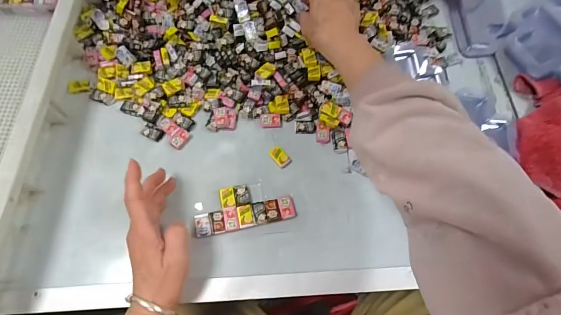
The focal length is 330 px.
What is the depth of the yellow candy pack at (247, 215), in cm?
38.9
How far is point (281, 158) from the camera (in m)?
0.417
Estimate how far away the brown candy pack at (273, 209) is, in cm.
39.2
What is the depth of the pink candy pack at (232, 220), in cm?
38.7
